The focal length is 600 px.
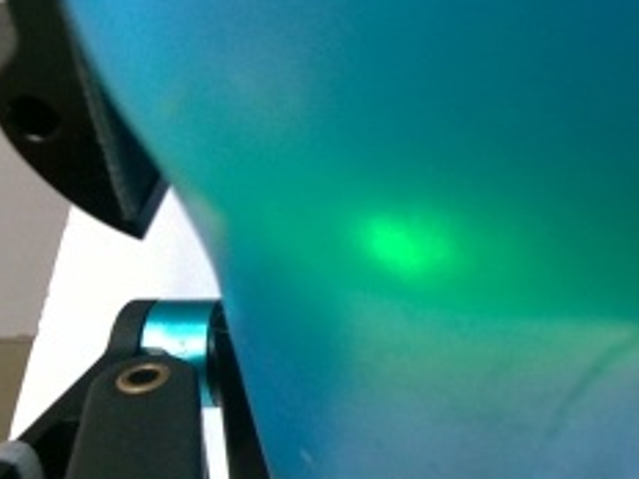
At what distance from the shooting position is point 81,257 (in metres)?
0.291

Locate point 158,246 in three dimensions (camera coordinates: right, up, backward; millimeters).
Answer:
(-75, -3, -289)

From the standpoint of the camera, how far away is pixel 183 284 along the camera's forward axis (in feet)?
0.901

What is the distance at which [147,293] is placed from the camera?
0.900ft

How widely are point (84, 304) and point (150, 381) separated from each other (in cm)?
21.6

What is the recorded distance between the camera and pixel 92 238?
0.297 m

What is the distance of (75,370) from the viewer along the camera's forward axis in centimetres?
25.7

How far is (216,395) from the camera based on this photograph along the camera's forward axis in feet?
0.306

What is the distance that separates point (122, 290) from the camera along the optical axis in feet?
0.908

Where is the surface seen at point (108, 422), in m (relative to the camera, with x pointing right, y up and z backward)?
(-0.022, -0.019, -0.066)

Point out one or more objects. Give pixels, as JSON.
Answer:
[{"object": "blue bottle", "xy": [510, 180]}]

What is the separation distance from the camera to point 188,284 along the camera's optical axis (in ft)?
0.900
